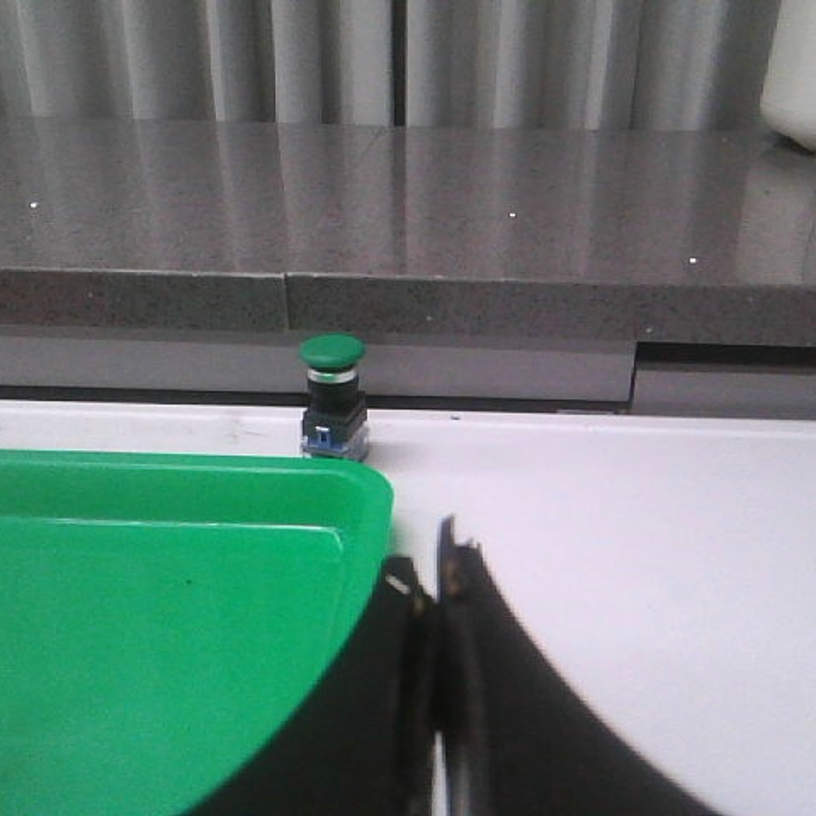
> Determine if the end effector, advanced 20 centimeters along its pointing direction, would still be short of the green button.
yep
> From the wrist camera, does the green button show up left or right of the gripper?
left
